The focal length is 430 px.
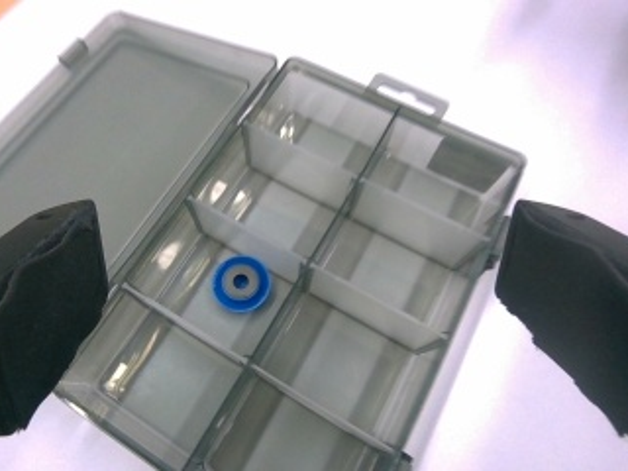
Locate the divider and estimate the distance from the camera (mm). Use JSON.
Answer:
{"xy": [248, 244], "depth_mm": 206}

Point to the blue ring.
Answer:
(242, 285)

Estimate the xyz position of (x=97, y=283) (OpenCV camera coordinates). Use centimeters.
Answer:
(-4.4, 1.0, 8.2)

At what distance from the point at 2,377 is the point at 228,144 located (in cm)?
16.8

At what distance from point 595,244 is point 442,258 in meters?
0.159

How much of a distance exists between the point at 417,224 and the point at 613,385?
0.149 meters

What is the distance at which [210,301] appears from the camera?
0.710 feet

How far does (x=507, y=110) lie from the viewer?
0.276m

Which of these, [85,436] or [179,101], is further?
[179,101]

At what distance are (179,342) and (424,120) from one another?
16.7 centimetres

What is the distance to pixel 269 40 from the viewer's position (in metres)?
0.288

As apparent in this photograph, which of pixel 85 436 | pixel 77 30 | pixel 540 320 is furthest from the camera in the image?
pixel 77 30

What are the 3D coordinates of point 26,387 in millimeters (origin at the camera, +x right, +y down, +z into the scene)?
(-44, 23, 61)

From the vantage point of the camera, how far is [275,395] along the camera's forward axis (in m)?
0.201

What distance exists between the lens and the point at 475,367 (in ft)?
0.701

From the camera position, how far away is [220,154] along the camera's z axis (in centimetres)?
20.8

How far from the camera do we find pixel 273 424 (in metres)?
0.197

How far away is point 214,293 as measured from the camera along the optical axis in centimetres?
21.0

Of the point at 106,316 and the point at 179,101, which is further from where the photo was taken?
the point at 179,101
